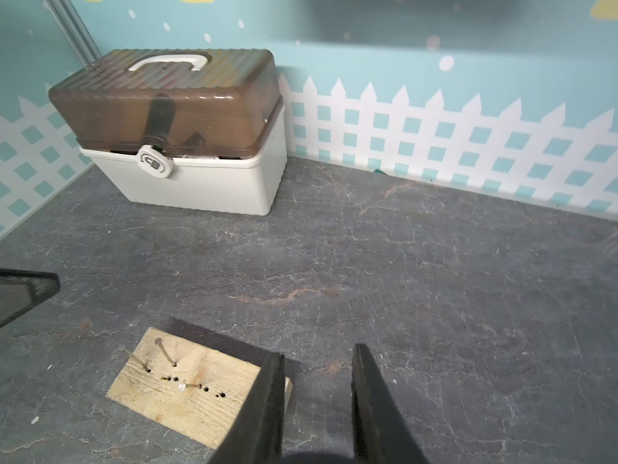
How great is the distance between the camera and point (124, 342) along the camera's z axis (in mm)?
384

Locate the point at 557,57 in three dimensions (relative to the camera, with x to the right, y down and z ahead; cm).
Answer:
(35.9, -23.4, 36.2)

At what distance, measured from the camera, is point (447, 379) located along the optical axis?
33.0cm

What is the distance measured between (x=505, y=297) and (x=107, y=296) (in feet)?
2.05

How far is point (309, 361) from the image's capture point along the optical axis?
35.3 cm

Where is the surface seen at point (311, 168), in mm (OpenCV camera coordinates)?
(7, -135, 583)

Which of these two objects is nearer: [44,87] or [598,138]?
[598,138]

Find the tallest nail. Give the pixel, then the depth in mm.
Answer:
[165, 353], 329 mm

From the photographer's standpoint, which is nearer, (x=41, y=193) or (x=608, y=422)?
(x=608, y=422)

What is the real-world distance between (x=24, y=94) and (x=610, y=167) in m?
1.15

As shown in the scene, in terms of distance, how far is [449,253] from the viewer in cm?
43.6

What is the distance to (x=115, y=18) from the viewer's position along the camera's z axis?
0.57 m

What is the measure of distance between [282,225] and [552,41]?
478mm

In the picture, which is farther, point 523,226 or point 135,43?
point 135,43

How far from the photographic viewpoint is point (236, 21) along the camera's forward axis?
1.585ft

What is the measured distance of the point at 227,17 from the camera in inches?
19.06

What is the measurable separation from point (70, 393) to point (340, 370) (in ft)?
1.17

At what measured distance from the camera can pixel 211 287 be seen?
1.400ft
